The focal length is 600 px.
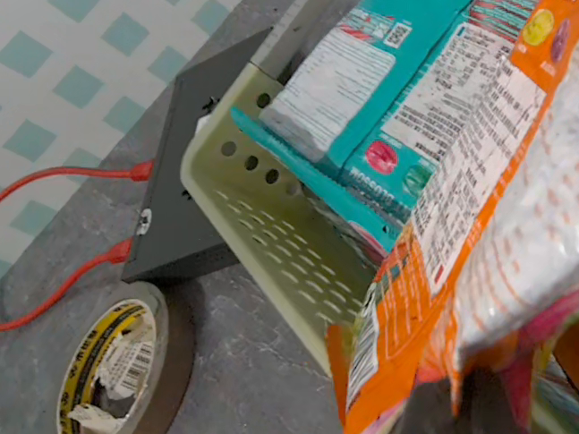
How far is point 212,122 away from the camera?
335 mm

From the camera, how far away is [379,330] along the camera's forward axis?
0.558 feet

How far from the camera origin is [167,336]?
397 millimetres

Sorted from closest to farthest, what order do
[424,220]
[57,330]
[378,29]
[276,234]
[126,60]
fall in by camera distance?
1. [424,220]
2. [378,29]
3. [276,234]
4. [57,330]
5. [126,60]

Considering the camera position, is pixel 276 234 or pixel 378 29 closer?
pixel 378 29

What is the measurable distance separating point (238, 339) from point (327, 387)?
77 millimetres

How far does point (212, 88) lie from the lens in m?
0.470

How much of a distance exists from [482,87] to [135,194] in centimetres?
35.4

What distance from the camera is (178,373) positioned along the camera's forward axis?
39.7 centimetres

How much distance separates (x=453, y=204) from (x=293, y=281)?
4.74 inches

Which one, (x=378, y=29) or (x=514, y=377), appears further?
(x=378, y=29)

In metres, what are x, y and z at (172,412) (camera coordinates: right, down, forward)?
(-0.058, 0.098, 0.396)

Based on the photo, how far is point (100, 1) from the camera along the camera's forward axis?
0.572 metres

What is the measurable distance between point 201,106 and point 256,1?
0.399ft

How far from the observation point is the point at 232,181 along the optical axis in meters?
0.346

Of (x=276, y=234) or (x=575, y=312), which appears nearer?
(x=575, y=312)

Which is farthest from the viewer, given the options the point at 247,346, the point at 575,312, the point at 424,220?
the point at 247,346

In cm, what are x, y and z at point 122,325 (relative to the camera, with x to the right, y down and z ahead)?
(-9.7, 5.8, 43.9)

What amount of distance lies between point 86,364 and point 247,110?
0.198 m

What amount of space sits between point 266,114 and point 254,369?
0.135 m

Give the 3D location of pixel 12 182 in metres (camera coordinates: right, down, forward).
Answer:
(-0.239, -0.038, 0.637)

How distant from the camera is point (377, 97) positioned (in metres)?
0.267

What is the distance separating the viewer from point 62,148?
63.5 centimetres
